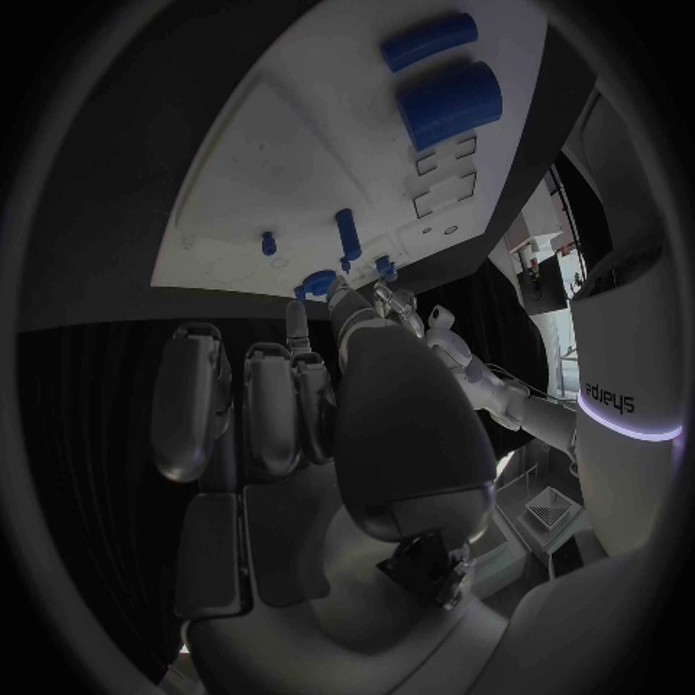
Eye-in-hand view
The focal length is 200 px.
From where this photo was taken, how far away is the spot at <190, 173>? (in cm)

8.6 cm

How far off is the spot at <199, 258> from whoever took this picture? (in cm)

16.7 cm

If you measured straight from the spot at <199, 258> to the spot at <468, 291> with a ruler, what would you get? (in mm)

1553 mm

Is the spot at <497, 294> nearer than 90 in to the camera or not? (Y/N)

Y

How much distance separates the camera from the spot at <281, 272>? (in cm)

27.0 cm

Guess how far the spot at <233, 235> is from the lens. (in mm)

141 mm

